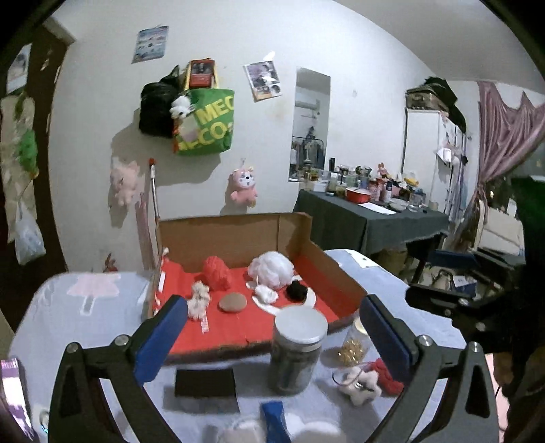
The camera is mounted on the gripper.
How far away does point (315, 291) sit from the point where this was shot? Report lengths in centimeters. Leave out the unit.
45
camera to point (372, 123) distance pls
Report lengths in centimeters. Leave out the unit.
150
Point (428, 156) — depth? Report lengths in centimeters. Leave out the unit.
147
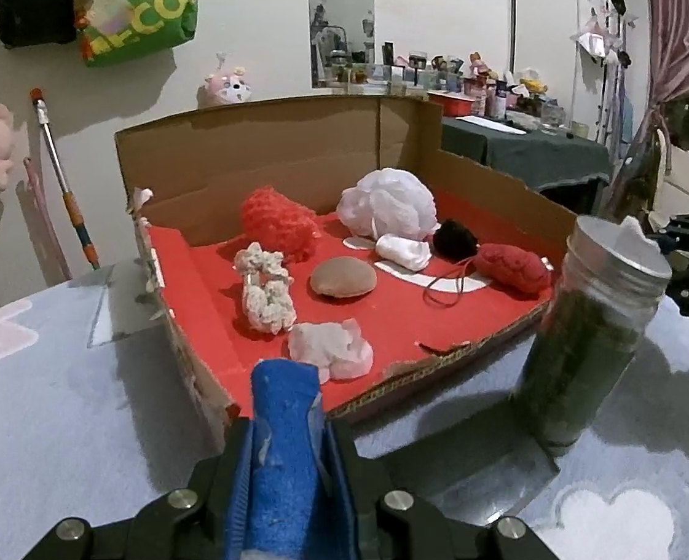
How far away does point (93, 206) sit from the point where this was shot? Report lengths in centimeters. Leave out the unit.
98
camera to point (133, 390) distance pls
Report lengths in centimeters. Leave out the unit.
20
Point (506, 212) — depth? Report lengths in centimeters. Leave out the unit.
39
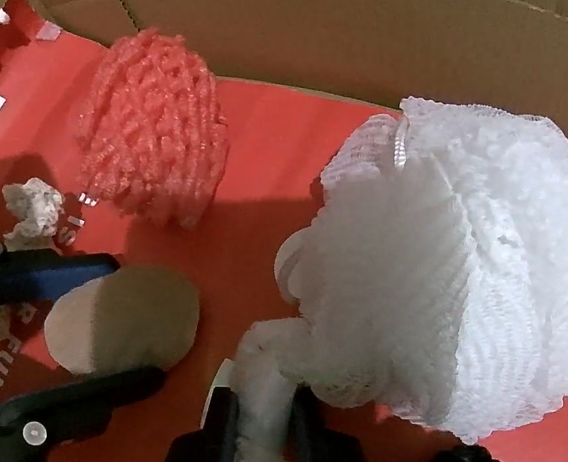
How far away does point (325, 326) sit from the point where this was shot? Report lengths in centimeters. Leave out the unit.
9
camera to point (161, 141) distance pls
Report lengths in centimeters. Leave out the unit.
13
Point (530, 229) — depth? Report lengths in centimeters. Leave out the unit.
7
